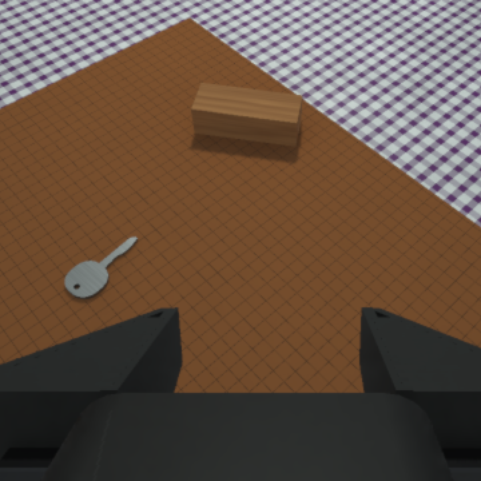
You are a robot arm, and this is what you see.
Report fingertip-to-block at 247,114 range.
approx 28.8 centimeters
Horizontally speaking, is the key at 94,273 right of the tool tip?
No.
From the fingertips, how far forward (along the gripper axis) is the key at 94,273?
About 19.1 centimeters.
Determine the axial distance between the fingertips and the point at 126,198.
Roughly 24.5 centimeters ahead of the tips.
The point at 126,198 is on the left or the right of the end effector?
For the point at 126,198, it's left.
